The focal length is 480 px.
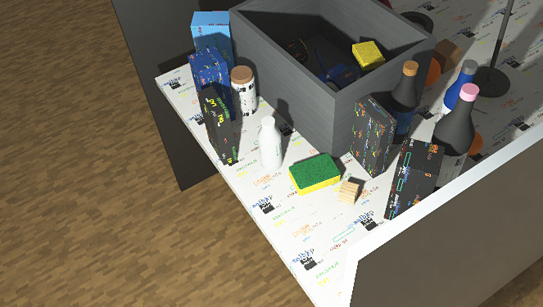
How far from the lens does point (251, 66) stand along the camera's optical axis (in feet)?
4.093

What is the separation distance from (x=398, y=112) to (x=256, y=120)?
1.187 feet

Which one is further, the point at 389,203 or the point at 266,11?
the point at 266,11

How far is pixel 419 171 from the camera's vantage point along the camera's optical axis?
890 millimetres

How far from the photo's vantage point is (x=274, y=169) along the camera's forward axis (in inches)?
45.09

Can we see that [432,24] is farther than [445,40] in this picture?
Yes

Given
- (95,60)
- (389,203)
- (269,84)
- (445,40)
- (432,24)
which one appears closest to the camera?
(389,203)

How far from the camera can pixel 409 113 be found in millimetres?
1091

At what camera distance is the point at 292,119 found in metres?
1.205

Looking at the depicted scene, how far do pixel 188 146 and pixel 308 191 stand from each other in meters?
0.922

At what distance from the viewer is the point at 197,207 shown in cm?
204.1

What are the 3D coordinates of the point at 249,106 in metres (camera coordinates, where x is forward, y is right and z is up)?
(1.225, -0.056, 0.119)

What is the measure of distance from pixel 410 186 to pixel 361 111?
0.632 feet

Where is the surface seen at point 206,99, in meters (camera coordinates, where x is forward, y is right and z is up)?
(1.058, -0.143, 0.119)

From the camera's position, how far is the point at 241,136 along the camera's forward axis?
122.0cm

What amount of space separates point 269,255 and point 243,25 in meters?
1.018

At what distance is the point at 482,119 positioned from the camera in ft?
3.974
